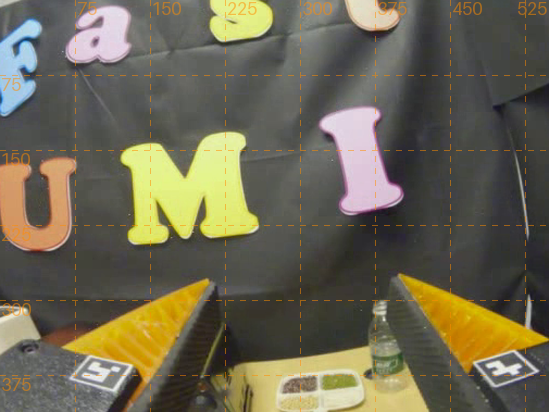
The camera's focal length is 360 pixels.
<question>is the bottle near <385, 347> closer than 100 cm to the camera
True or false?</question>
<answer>true</answer>
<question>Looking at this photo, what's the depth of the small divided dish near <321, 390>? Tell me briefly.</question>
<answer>Approximately 57.2 cm.</answer>
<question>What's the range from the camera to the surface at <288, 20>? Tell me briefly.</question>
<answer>Close to 89.8 cm.</answer>
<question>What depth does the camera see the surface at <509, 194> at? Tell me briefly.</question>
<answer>Maybe 84.0 cm.</answer>
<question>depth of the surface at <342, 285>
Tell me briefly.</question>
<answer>Estimated at 89.3 cm.</answer>
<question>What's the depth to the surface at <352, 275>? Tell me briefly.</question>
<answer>Looks like 89.2 cm.</answer>
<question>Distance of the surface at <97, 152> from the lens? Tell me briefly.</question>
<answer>I'd say 89.7 cm.</answer>
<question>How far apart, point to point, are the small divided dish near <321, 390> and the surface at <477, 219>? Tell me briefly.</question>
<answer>Around 64.8 cm, point to point.</answer>
